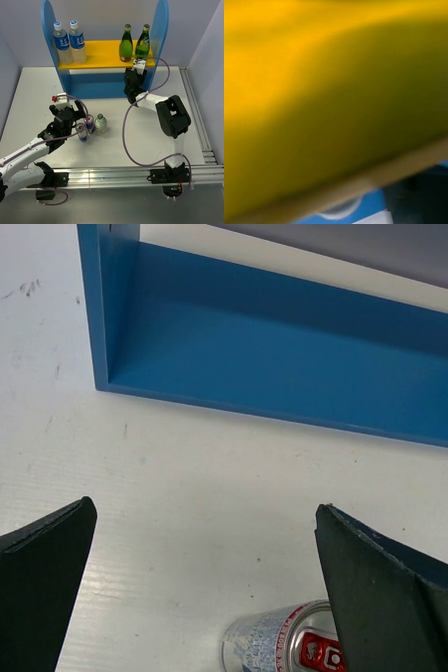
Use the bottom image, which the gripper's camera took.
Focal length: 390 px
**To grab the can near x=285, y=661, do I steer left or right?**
right

